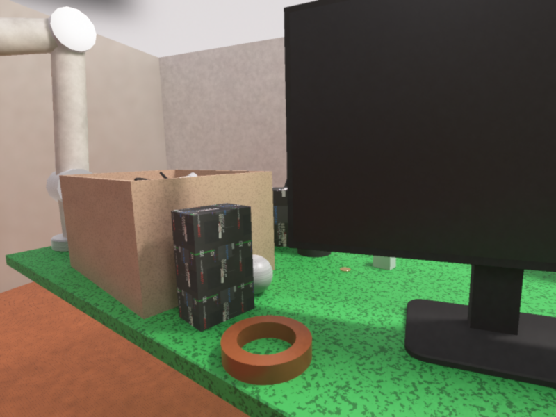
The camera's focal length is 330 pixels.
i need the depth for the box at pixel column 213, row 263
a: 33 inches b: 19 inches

b

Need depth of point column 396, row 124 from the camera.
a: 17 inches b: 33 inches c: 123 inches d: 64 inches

a

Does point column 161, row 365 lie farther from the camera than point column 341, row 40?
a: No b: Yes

b

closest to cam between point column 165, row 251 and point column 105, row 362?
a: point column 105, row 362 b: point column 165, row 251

b

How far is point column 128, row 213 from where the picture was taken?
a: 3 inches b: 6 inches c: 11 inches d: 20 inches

d

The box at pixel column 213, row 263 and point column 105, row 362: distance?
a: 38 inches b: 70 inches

b

